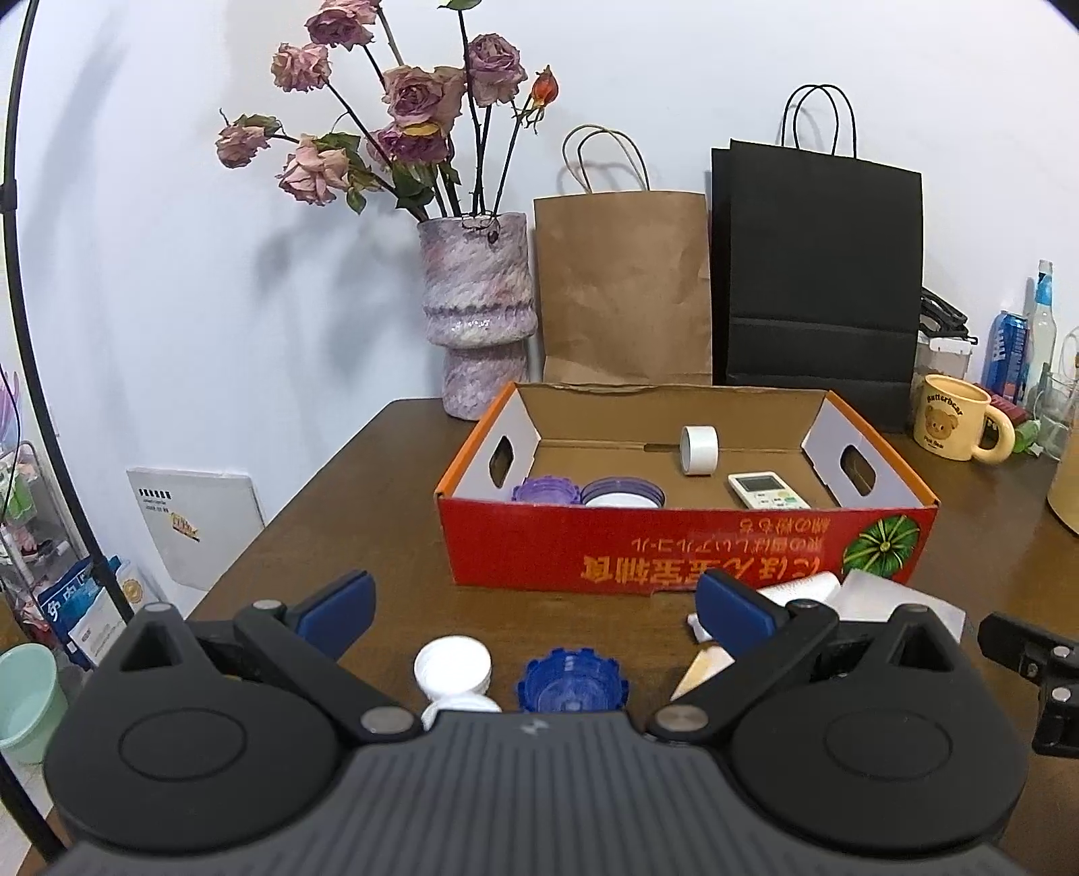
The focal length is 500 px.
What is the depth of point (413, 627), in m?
0.30
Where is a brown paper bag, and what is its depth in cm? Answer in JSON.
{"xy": [620, 259], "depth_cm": 55.0}
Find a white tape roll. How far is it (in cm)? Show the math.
Pixel: (698, 445)
Edges: (699, 426), (699, 475)
Size in pixels = 475 - 426 = 49 px
Real size ≈ 4.5 cm
Distance from the camera = focal length · real size / size in pixels = 500 · 4.5 / 49 = 45.9 cm
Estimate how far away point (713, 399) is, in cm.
47.6
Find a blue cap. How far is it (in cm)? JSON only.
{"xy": [567, 679], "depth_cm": 23.6}
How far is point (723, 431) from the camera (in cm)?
48.9
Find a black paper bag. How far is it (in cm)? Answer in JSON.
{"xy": [814, 235], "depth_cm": 45.9}
